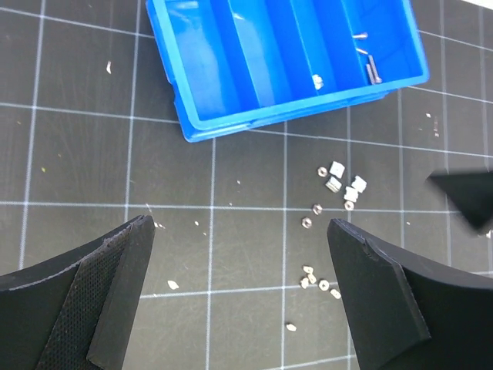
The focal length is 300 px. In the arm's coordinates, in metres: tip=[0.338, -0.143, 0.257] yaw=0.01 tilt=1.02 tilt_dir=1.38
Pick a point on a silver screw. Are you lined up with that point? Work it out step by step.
Silver screw: pixel (305, 223)
Spot straight below the gripper: (181, 221)
Gap right in the image ≈ 0.176 m
Gap up in the image ≈ -0.002 m
Image right, in the arm's axes = (cos(yaw), sin(yaw)) = (cos(0.01), sin(0.01)) = (1.000, 0.010)
Image up, in the arm's axes = (-sin(yaw), cos(yaw)) = (-0.010, 1.000)
Move = gap right × image right + gap up × image up = 0.176 × (1.000, 0.010) + (-0.002) × (-0.010, 1.000) = (0.176, 0.000) m
New position = tip + move = (0.338, -0.143) + (0.176, 0.000) = (0.514, -0.143) m
Length of the move = √(0.176² + 0.000²) = 0.176 m
Lined up (within 0.02 m)? 0.176 ≥ 0.02, so no
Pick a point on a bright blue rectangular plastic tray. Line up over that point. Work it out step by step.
Bright blue rectangular plastic tray: pixel (242, 59)
Spot straight below the gripper: (181, 221)
Gap right in the image ≈ 0.061 m
Gap up in the image ≈ 0.195 m
Image right, in the arm's axes = (cos(yaw), sin(yaw)) = (cos(0.01), sin(0.01)) = (1.000, 0.010)
Image up, in the arm's axes = (-sin(yaw), cos(yaw)) = (-0.010, 1.000)
Move = gap right × image right + gap up × image up = 0.061 × (1.000, 0.010) + 0.195 × (-0.010, 1.000) = (0.059, 0.196) m
New position = tip + move = (0.338, -0.143) + (0.059, 0.196) = (0.397, 0.053) m
Length of the move = √(0.059² + 0.196²) = 0.205 m
Lined up already (within 0.02 m)? 0.205 ≥ 0.02, so no
